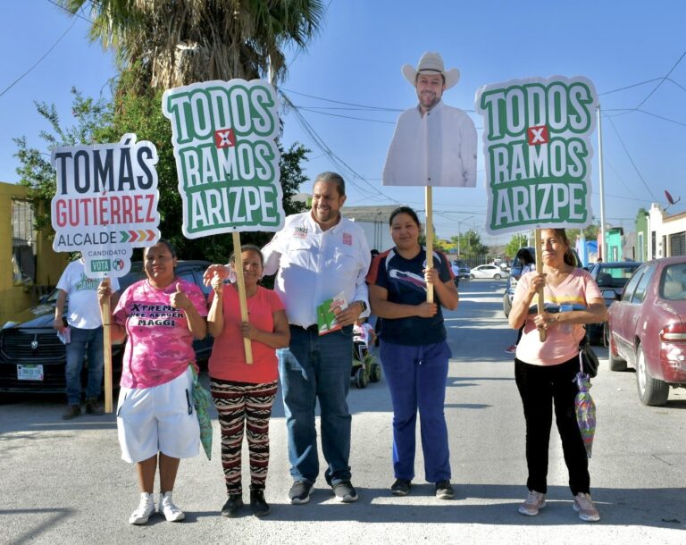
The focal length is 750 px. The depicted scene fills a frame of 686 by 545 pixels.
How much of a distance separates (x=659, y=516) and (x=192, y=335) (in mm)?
3130

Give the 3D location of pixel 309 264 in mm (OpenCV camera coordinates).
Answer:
(-226, -51, 5066)

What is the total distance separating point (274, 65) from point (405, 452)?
12.1m

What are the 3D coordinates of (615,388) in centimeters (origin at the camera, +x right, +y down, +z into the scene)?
(351, 149, 966)

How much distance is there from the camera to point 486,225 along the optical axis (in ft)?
17.1

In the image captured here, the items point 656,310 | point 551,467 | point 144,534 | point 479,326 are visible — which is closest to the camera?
point 144,534

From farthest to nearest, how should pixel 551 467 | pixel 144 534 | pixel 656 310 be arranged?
pixel 656 310, pixel 551 467, pixel 144 534

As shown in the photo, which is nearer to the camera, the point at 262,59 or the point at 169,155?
the point at 169,155

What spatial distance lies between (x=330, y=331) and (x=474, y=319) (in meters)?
16.7

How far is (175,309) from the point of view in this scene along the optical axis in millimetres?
4684

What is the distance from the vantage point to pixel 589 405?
4.65 metres

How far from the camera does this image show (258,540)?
4.36 metres

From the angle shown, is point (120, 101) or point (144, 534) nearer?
point (144, 534)

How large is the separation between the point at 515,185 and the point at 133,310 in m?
2.63

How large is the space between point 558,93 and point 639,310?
14.7 ft

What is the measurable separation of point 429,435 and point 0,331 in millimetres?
6134

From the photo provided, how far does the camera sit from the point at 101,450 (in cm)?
668

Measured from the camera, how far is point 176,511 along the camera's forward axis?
4711 mm

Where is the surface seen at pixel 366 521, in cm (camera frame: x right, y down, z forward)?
(15, 154, 466)

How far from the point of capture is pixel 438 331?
518 centimetres

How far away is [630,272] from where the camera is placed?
53.3 ft

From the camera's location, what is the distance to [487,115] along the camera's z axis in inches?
200

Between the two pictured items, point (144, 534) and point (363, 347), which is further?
point (363, 347)
